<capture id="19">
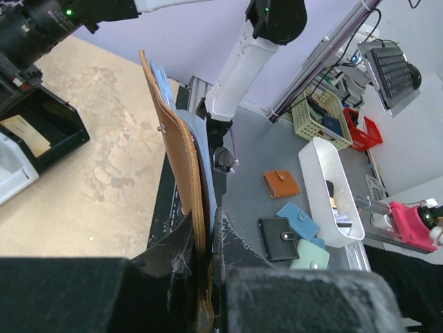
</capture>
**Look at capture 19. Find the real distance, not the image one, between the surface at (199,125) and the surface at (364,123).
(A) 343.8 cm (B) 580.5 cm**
(A) 343.8 cm

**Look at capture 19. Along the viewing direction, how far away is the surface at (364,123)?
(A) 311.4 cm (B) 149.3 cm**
(A) 311.4 cm

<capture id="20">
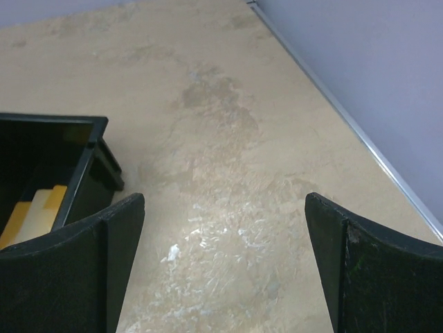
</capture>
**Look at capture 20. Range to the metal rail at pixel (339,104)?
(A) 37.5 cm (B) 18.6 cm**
(A) 37.5 cm

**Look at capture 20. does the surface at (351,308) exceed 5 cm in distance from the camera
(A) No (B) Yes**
(B) Yes

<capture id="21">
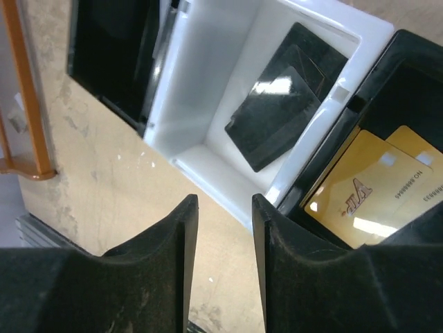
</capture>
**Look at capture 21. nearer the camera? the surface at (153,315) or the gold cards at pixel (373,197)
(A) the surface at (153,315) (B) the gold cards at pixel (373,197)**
(A) the surface at (153,315)

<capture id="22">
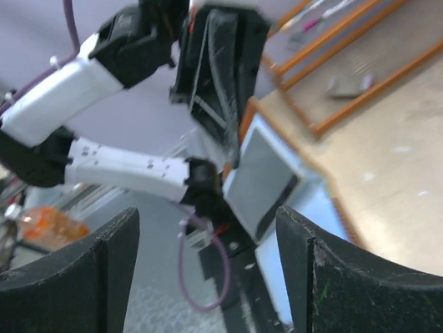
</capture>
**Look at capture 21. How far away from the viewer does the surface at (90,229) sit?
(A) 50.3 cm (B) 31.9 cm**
(A) 50.3 cm

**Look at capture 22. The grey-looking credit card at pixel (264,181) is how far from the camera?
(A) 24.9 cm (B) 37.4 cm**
(A) 24.9 cm

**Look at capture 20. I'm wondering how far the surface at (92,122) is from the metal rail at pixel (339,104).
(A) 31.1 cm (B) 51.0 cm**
(A) 31.1 cm

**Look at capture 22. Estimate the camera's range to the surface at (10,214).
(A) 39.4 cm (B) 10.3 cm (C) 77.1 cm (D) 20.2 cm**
(C) 77.1 cm

